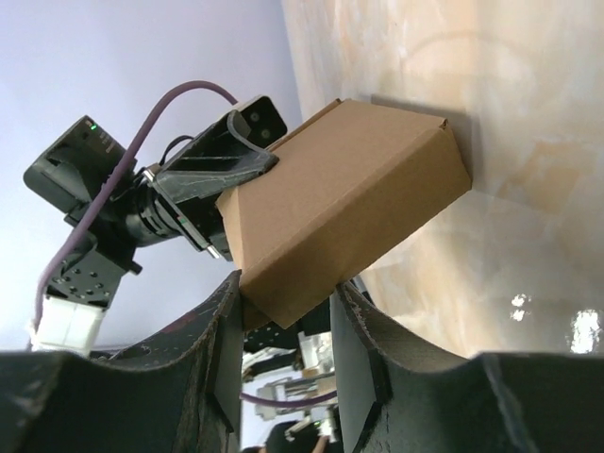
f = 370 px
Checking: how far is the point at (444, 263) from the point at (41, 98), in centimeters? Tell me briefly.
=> The distance from the point at (444, 263) to the point at (41, 98) is 68.5 centimeters.
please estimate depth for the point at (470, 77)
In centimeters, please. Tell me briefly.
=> The estimated depth of the point at (470, 77) from the camera is 11.0 centimeters.
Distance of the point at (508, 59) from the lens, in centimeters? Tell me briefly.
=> In this image, the depth of the point at (508, 59) is roughly 9.2 centimeters.
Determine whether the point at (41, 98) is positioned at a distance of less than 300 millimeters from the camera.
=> nope
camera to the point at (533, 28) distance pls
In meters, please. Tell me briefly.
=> The estimated depth of the point at (533, 28) from the camera is 0.081 meters.
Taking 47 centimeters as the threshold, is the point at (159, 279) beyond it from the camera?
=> yep
